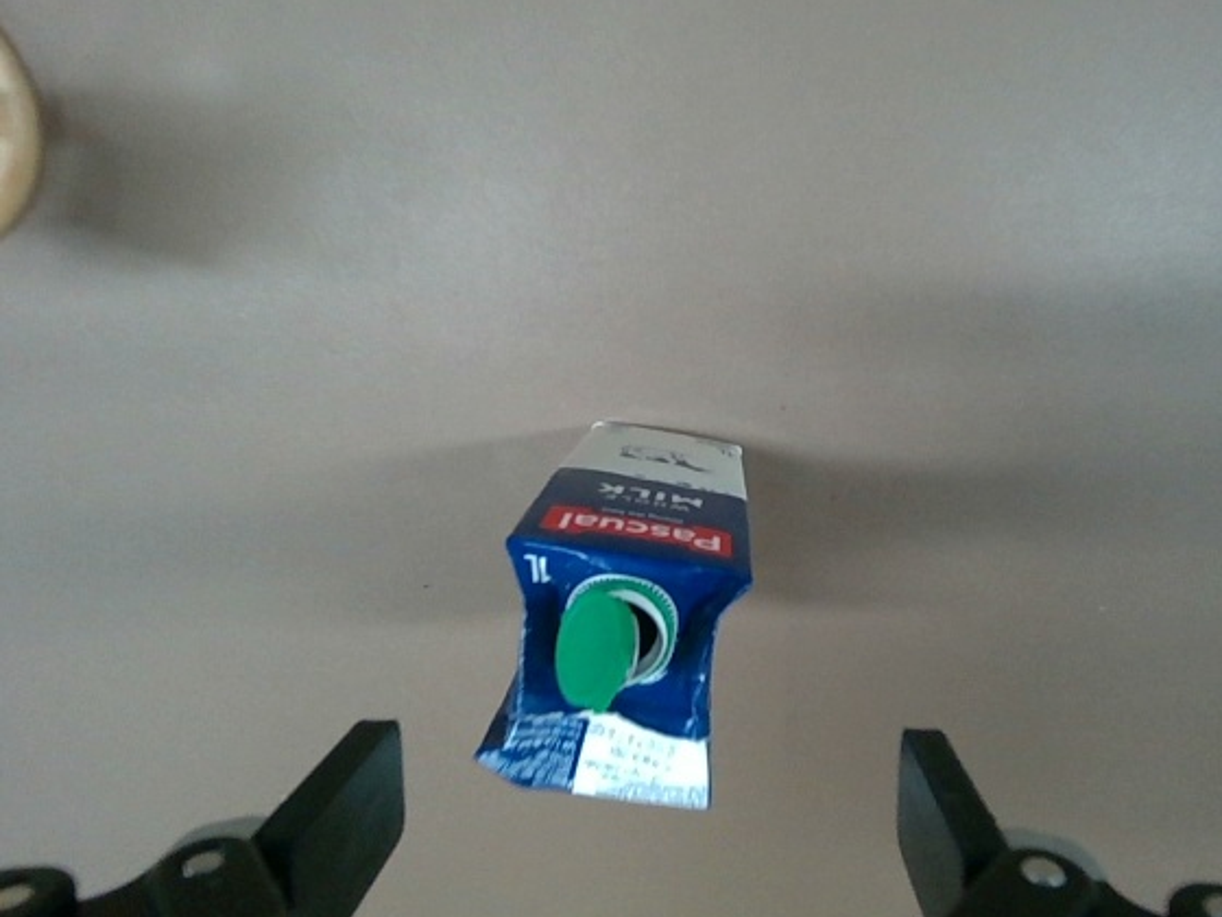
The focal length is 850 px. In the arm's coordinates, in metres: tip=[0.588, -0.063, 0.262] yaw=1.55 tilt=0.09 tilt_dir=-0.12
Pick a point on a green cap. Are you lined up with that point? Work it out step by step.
Green cap: pixel (598, 640)
Where the gripper would land: (670, 629)
Gap right in the picture ≈ -0.018 m
Gap up in the picture ≈ 0.002 m
Picture right, in the arm's axes = (cos(yaw), sin(yaw)) = (cos(1.55), sin(1.55)) = (0.021, 1.000)
Picture up, in the arm's axes = (-sin(yaw), cos(yaw)) = (-1.000, 0.021)
Move = gap right * picture right + gap up * picture up = -0.018 * (0.021, 1.000) + 0.002 * (-1.000, 0.021) = (-0.002, -0.018) m
Goal = tip + move = (0.588, -0.063) + (-0.002, -0.018) = (0.586, -0.081) m
Length of the move = sqrt((-0.002)^2 + (-0.018)^2) = 0.018 m
Lined up (within 0.02 m)? 0.018 < 0.02, so yes
